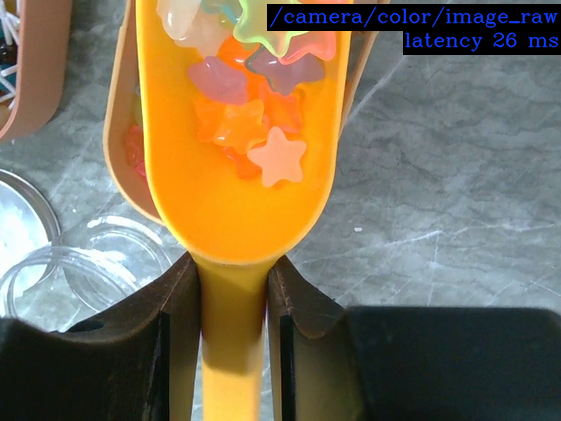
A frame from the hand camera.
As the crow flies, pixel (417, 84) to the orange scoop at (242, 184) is 120mm.
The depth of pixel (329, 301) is 92mm.
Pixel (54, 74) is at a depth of 184mm.
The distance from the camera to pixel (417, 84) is 198mm.
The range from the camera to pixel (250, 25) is 105mm.
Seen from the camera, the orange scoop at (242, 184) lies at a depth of 131mm.
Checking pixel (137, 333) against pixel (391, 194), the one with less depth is pixel (137, 333).
